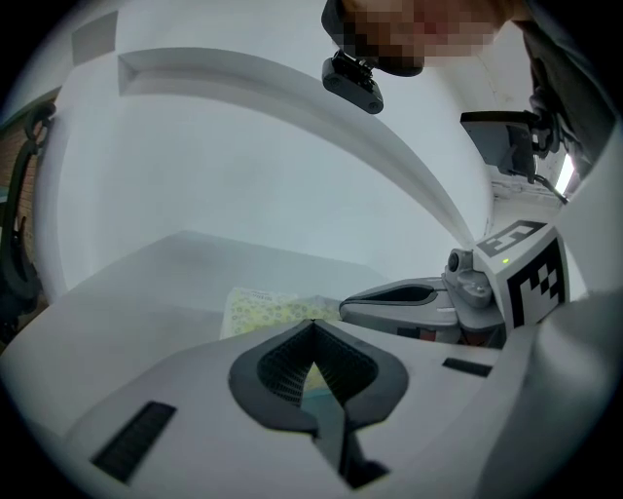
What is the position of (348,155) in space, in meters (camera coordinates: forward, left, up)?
(0.704, -0.198, 0.502)

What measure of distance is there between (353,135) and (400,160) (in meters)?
0.375

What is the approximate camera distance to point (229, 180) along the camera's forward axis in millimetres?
536

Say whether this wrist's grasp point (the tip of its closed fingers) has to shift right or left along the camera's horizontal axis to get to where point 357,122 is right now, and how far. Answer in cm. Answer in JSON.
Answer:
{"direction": "right", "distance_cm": 23.1}

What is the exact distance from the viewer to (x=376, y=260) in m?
1.027

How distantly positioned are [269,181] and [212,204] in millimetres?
261

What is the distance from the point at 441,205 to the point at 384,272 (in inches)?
38.49

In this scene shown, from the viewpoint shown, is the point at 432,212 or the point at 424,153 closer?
the point at 424,153

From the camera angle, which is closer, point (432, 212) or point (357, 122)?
point (357, 122)

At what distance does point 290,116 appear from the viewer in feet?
1.767

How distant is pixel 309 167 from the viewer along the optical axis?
0.649 m

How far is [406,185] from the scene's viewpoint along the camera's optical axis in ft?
3.096

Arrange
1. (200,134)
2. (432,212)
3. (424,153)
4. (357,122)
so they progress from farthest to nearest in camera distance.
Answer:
(432,212) > (424,153) > (357,122) > (200,134)

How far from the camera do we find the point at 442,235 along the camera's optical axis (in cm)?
144.0

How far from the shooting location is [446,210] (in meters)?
1.228

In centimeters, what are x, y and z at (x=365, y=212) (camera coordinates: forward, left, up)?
(85.8, -33.3, 21.7)

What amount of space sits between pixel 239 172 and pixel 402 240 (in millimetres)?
1212

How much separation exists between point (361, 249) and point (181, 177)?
1.028 m

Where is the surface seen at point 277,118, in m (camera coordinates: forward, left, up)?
(0.523, 0.149, 0.582)

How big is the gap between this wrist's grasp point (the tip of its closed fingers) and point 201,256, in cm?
43.7

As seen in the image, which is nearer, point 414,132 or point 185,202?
point 185,202

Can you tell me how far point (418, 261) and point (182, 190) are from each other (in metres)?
1.878

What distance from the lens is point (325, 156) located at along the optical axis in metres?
0.662

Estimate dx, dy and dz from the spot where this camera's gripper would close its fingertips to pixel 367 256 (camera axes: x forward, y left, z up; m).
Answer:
(0.866, -0.381, -0.006)

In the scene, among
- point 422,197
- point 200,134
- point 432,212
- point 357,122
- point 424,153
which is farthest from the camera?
point 432,212

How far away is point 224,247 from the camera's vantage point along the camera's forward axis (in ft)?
1.645

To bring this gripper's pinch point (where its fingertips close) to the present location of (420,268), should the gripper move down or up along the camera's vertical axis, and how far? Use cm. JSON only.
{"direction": "down", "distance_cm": 16.8}
